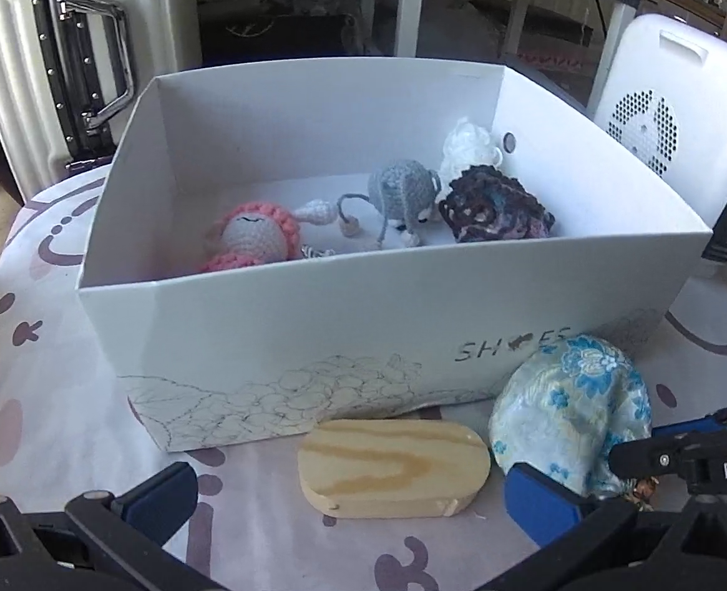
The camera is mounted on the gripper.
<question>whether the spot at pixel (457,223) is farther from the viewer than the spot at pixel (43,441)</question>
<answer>Yes</answer>
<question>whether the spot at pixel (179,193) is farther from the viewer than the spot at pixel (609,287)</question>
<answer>Yes</answer>
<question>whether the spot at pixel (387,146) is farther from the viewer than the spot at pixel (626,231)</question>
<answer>Yes</answer>
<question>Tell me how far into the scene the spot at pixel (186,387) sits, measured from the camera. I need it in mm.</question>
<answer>181 mm</answer>
